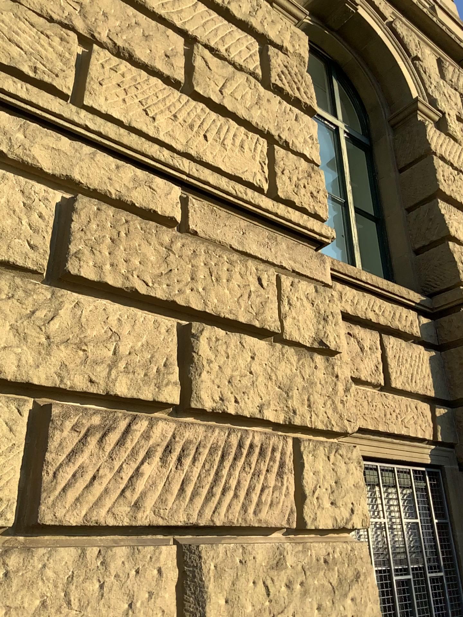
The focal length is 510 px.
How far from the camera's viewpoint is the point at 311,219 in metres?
3.53

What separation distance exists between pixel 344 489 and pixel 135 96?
2460 mm

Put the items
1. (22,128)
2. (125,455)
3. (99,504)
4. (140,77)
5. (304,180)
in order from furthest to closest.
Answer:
(304,180) → (140,77) → (22,128) → (125,455) → (99,504)

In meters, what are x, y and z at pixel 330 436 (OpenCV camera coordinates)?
(0.59, 0.79, 3.04)

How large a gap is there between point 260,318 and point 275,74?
2140 mm

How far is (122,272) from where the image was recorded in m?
2.40

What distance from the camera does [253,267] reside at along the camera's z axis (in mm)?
2973

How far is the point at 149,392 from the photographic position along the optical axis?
2.25 metres

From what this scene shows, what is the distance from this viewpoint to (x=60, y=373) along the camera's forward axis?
2031 mm

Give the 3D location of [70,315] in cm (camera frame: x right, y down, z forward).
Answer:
(-67, 6, 215)

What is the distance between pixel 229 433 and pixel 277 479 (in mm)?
338

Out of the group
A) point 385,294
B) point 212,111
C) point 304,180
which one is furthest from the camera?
point 385,294

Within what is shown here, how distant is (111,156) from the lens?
8.62ft

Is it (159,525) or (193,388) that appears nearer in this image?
(159,525)

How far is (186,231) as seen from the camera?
109 inches

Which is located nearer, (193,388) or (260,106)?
(193,388)

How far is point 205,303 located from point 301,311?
721 mm

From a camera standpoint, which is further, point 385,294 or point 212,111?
point 385,294

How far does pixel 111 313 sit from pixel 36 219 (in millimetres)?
533

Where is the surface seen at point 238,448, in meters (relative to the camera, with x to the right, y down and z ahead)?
(0.04, 0.69, 2.40)

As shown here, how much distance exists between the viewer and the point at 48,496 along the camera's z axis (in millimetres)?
1835

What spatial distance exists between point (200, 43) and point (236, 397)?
2420mm

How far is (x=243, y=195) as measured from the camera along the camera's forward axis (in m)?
3.20
